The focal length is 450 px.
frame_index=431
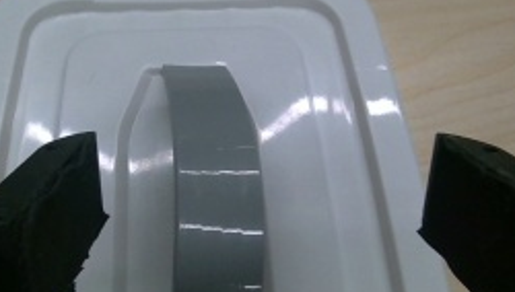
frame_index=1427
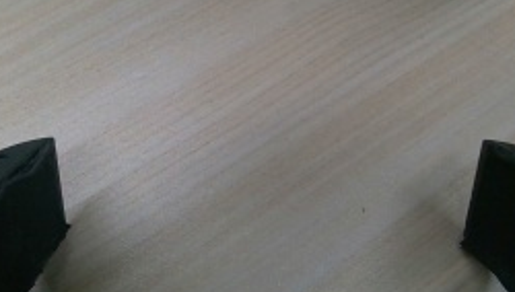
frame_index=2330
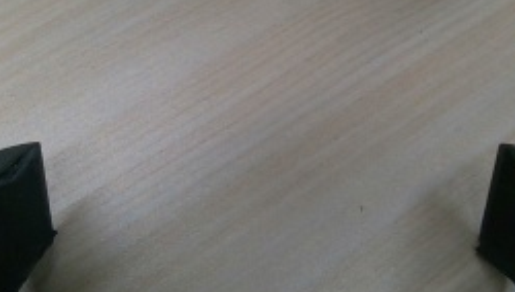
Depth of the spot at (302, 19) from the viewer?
~12.6 centimetres
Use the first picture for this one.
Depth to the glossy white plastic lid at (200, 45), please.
~18.9 centimetres
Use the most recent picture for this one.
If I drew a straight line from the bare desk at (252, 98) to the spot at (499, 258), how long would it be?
~6.4 centimetres
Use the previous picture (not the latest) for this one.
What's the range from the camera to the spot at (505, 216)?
~8.3 centimetres
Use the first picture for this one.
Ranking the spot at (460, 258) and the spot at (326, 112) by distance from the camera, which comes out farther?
The spot at (326, 112)
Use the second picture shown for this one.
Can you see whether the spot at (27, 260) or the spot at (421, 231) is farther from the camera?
The spot at (421, 231)
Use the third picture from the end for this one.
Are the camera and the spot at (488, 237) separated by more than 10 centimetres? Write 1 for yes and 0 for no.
0
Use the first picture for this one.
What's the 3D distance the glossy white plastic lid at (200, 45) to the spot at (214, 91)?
~5.5 centimetres
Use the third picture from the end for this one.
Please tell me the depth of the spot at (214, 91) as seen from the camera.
~14.2 centimetres
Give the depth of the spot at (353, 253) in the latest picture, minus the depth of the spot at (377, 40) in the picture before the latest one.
-2.7 centimetres
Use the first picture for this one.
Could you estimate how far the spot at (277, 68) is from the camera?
~18.9 centimetres
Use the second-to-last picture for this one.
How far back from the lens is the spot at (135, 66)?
~11.9 centimetres
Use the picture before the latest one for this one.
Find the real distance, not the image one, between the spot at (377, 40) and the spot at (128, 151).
~7.5 centimetres
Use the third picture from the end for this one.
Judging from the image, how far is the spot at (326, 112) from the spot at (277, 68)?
~2.7 centimetres
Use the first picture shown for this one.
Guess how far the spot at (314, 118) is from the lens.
~18.4 centimetres
